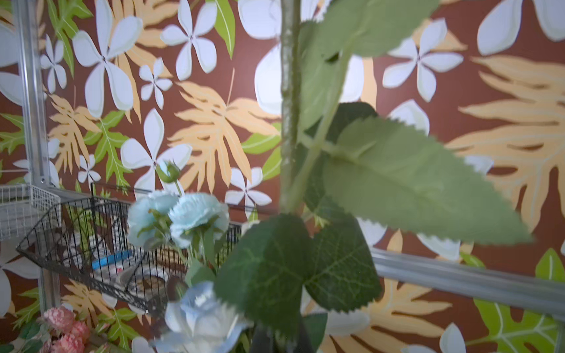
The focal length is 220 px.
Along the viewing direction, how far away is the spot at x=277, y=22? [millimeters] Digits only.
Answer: 383
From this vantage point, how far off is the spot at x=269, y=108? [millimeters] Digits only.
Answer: 403
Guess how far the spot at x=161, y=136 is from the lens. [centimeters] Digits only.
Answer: 49.9
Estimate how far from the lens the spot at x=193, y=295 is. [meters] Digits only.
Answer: 0.190
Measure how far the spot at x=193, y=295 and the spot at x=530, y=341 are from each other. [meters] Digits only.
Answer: 0.447
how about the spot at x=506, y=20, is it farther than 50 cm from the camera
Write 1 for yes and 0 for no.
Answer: 0
